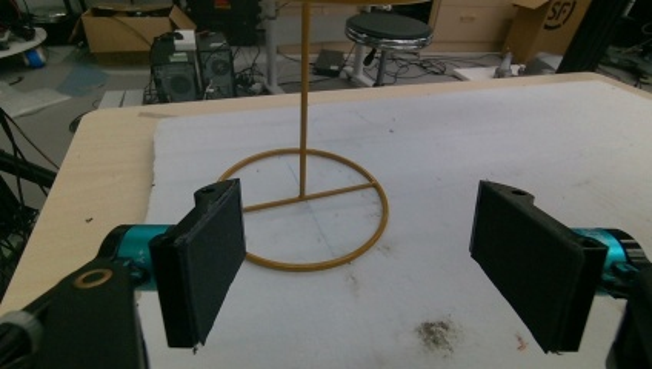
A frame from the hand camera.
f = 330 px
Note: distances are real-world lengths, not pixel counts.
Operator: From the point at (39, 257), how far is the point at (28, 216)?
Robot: 1.077 m
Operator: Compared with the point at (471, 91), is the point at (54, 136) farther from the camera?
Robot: yep
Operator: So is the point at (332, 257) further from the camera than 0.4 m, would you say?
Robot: nope
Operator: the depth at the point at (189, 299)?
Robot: 0.069 m
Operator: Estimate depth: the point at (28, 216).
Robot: 1.063 m
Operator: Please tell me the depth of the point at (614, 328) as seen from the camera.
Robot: 0.230 m
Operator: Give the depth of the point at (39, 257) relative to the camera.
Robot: 0.267 m
